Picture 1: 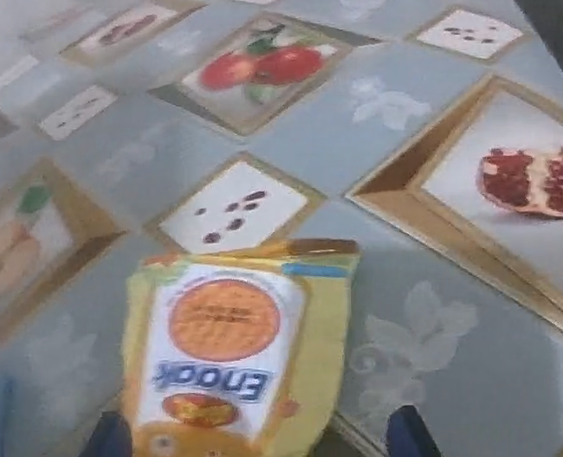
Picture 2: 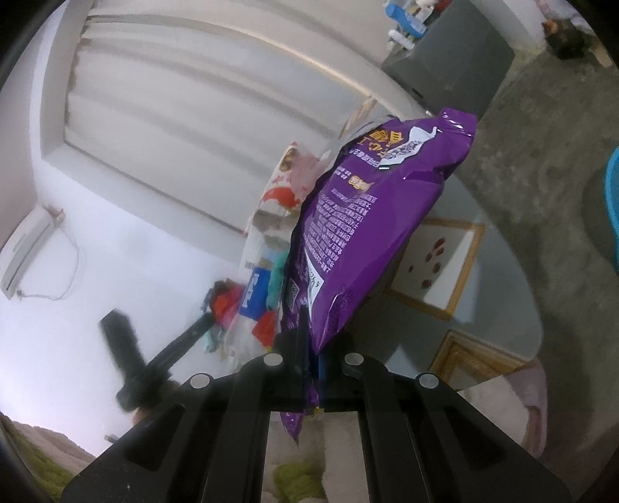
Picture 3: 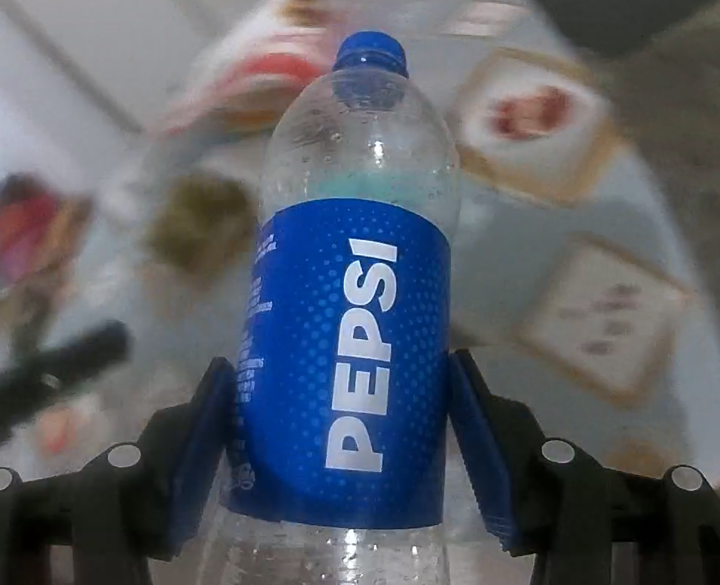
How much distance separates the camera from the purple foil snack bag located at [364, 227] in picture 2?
about 9 centimetres
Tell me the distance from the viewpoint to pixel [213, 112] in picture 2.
about 99 centimetres
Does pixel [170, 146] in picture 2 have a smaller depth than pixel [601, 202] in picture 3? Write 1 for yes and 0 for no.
0
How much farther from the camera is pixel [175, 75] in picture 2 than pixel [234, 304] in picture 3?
46 centimetres
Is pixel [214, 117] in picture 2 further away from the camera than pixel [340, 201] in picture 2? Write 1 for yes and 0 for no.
1
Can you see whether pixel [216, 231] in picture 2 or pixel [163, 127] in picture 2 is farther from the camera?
pixel [216, 231] in picture 2
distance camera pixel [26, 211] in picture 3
about 102 centimetres
